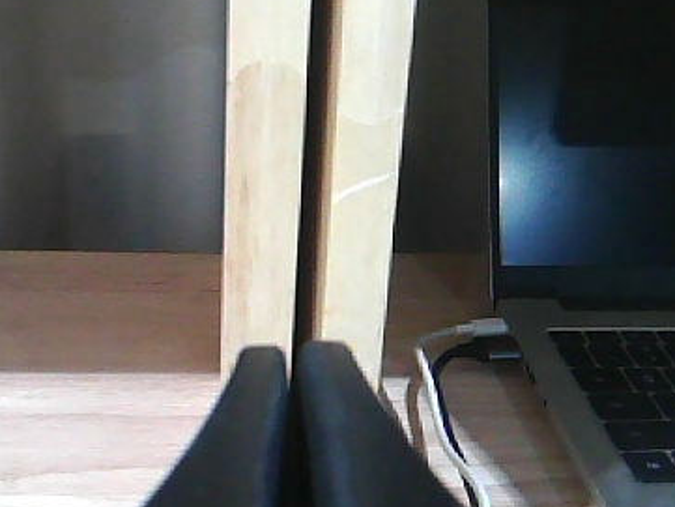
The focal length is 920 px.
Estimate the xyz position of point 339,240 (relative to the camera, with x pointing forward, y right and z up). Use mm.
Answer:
(237, 0, 3)

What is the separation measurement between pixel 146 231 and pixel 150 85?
9.5 cm

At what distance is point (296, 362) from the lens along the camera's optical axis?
0.105 m

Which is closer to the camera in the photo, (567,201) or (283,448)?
(283,448)

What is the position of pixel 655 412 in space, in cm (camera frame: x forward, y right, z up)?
(40.2, 13.2, -6.6)

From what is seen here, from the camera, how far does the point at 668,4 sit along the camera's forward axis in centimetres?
47.6

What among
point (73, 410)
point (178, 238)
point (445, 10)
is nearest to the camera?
point (73, 410)

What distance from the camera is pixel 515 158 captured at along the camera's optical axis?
475 millimetres

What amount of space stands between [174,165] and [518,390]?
0.868 feet

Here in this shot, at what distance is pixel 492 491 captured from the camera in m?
0.364

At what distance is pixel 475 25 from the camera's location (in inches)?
20.91

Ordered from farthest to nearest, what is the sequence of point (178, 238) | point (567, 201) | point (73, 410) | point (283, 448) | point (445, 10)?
1. point (178, 238)
2. point (445, 10)
3. point (567, 201)
4. point (73, 410)
5. point (283, 448)

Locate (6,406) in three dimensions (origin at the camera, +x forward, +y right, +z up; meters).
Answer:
(0.389, -0.139, -0.064)

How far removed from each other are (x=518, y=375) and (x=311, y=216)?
223 millimetres

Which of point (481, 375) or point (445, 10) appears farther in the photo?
point (445, 10)

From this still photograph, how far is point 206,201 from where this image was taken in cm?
58.4

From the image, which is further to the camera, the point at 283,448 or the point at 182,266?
the point at 182,266

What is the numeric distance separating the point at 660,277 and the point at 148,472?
0.279m

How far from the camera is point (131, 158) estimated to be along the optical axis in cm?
57.1

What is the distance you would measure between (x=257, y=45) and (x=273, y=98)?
0.046ft

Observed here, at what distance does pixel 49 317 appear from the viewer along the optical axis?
45.7 cm

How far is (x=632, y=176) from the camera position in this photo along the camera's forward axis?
1.581ft

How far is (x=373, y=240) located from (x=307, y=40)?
5.5 centimetres
